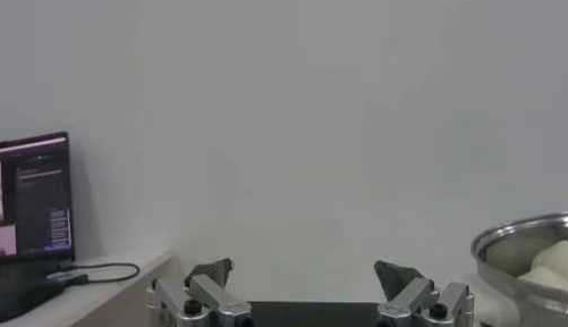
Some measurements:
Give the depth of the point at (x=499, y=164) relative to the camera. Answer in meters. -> 0.630 meters
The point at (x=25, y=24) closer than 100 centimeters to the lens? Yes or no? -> yes
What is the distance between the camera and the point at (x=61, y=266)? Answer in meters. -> 0.656 meters
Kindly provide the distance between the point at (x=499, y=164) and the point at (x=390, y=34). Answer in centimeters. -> 29.1 centimeters
